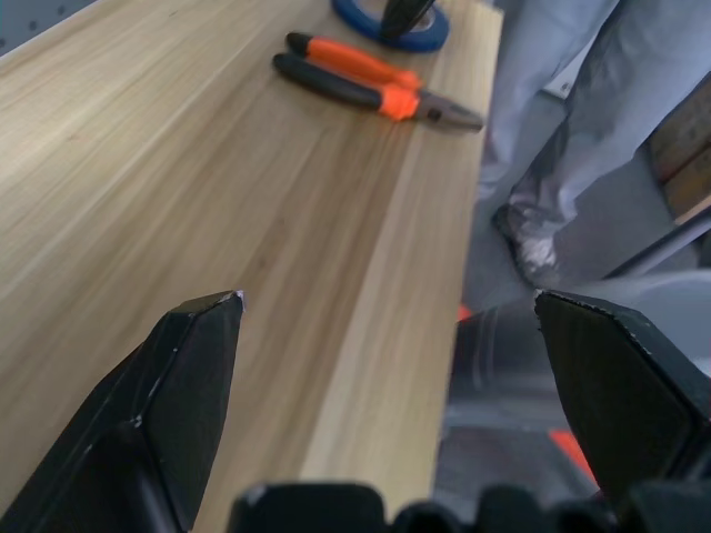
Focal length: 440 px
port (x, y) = not in the image
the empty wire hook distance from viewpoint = not visible
